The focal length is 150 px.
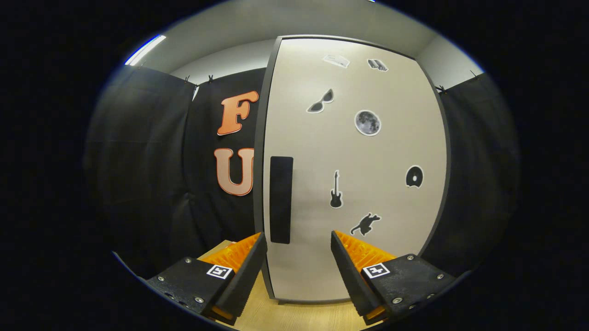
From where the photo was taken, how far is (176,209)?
0.79 m

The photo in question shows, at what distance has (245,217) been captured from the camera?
0.81m

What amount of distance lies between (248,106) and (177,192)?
2.732ft

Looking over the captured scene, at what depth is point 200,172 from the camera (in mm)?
850

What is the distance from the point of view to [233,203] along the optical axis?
817mm

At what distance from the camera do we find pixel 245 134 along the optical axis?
0.78 meters

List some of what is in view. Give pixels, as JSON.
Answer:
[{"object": "moon", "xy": [367, 122]}, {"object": "shoe cabinet", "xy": [356, 170]}, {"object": "guitar", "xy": [336, 191]}, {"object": "dark handle", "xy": [281, 199]}, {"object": "cat", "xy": [366, 224]}]

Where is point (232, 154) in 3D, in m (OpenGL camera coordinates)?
(-0.382, 0.111, -0.804)

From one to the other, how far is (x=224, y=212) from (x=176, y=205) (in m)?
0.42

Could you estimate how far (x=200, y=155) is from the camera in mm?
848

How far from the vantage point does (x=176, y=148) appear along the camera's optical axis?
2.636 ft

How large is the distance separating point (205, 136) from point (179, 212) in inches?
26.01

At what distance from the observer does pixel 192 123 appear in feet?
2.79

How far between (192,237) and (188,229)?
0.09 meters

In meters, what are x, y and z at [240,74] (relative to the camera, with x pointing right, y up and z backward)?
(-0.404, 0.777, -0.784)
